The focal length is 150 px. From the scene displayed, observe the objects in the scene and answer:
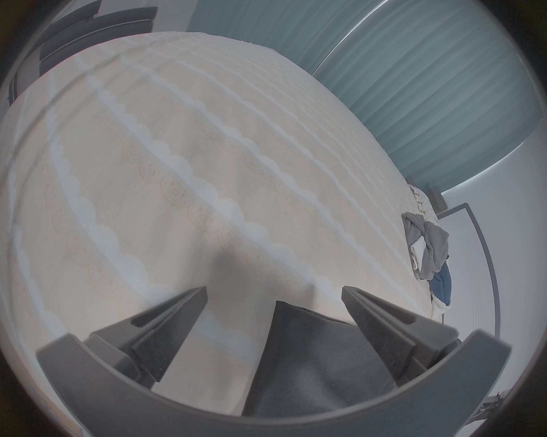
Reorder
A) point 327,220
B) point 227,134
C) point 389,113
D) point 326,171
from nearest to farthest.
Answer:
1. point 227,134
2. point 327,220
3. point 326,171
4. point 389,113

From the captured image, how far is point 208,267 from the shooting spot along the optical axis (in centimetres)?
9.1

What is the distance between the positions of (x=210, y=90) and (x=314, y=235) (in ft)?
0.782

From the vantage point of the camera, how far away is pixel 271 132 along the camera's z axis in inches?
7.17

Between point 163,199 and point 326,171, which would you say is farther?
point 326,171

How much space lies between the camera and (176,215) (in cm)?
9.1

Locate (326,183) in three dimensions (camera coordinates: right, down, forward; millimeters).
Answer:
(77, -51, 200)

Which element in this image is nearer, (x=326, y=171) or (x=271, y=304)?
(x=271, y=304)

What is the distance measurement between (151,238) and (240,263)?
63mm

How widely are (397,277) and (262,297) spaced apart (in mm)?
299

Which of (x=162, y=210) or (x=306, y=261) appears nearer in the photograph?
(x=162, y=210)

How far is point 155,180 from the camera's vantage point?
0.297ft

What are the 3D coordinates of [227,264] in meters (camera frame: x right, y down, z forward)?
(-0.031, 0.032, 0.098)

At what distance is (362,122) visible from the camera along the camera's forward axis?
1.019 m

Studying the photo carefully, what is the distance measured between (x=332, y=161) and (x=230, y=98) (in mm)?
192

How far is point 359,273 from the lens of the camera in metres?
0.168

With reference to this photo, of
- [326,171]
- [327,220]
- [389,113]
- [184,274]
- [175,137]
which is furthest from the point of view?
[389,113]

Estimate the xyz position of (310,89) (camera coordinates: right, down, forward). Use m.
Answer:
(0.146, -0.497, 0.443)

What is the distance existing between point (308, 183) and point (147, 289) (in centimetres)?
18.3

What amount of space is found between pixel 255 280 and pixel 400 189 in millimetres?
836

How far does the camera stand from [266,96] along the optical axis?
0.732 ft

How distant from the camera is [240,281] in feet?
0.321

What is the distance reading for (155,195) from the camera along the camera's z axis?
88 mm
